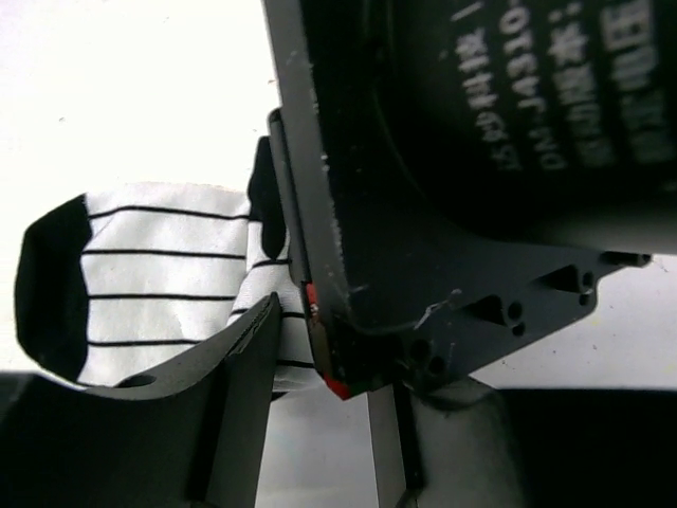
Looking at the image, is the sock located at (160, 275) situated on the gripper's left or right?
Left.
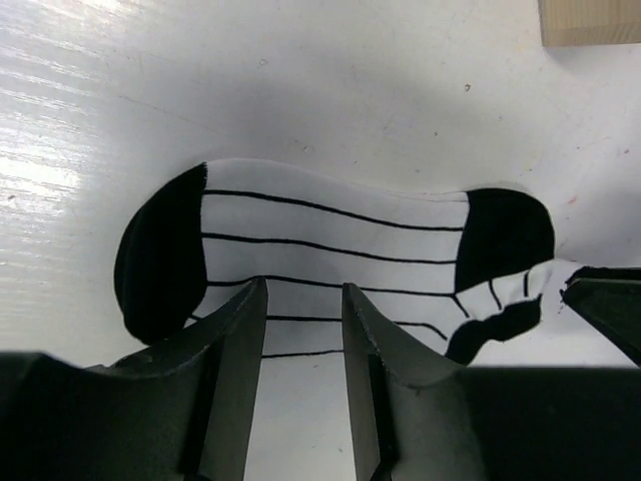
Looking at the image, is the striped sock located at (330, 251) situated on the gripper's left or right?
Right.
